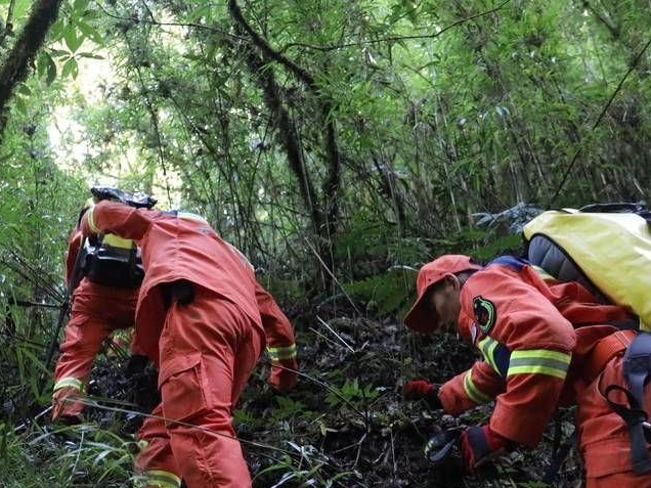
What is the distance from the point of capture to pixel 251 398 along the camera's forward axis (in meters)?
3.87

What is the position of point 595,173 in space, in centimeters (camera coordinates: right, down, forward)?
(205, -53, 525)

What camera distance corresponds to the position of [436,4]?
4340 millimetres

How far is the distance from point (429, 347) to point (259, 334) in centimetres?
137

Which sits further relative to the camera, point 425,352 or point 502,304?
point 425,352

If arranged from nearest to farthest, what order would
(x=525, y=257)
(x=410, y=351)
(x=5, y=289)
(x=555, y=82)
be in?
(x=5, y=289), (x=525, y=257), (x=410, y=351), (x=555, y=82)

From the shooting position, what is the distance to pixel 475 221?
520 cm

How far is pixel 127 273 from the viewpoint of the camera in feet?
12.7

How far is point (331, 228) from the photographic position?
16.7 feet

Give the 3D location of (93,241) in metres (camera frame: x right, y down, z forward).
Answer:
(-1.48, -0.02, 3.86)

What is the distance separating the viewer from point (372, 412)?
138 inches

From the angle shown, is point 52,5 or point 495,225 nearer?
point 52,5

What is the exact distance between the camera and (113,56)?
16.1ft

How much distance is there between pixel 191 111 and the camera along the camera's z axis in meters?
4.91

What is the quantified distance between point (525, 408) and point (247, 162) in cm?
329

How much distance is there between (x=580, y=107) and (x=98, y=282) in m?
3.67

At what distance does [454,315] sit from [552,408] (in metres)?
0.73

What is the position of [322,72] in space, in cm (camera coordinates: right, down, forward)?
(-3, -116, 437)

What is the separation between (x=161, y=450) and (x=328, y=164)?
2834 mm

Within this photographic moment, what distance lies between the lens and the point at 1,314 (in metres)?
2.37

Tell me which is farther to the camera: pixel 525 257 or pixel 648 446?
pixel 525 257

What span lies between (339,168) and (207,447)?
9.44ft

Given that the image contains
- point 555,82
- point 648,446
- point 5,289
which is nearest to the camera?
point 648,446
